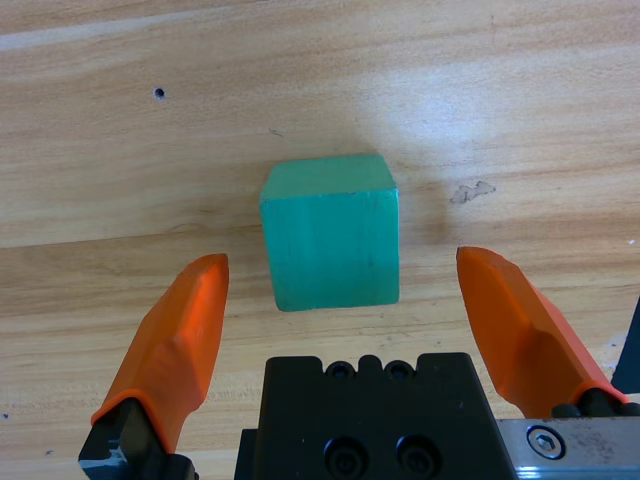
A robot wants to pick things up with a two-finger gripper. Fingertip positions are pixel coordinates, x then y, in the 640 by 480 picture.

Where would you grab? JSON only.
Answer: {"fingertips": [[247, 221], [417, 211]]}

